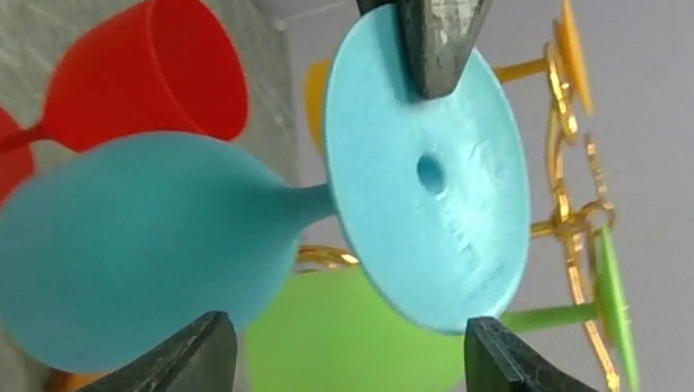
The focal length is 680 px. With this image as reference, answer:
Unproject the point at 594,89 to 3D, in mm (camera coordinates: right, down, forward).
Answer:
(268, -114, 728)

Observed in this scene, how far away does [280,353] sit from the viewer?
1.011ft

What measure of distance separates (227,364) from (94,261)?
0.329 ft

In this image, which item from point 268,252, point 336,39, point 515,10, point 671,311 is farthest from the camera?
point 336,39

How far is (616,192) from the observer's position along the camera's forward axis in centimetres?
68.7

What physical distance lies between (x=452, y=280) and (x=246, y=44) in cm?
67.9

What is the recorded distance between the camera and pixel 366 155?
142mm

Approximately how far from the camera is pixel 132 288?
0.219 meters

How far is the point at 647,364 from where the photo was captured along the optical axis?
0.628m

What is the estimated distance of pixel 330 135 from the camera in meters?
0.134

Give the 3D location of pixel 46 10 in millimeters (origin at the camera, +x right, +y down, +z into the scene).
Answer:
(-215, -133, 505)

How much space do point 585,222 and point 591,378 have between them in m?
0.314

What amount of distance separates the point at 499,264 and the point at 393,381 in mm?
154

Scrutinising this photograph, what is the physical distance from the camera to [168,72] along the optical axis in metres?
0.391

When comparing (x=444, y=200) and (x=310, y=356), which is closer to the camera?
(x=444, y=200)

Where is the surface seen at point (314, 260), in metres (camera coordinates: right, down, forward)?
(-0.021, 0.044, 0.458)

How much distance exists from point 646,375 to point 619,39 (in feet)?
1.168

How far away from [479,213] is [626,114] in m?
0.609

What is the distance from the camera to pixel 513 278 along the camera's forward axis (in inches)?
6.46

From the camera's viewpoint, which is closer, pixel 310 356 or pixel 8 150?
pixel 310 356

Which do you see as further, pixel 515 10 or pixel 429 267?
pixel 515 10

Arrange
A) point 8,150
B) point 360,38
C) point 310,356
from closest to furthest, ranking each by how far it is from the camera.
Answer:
point 360,38 → point 310,356 → point 8,150

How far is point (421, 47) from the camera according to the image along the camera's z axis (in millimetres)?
152
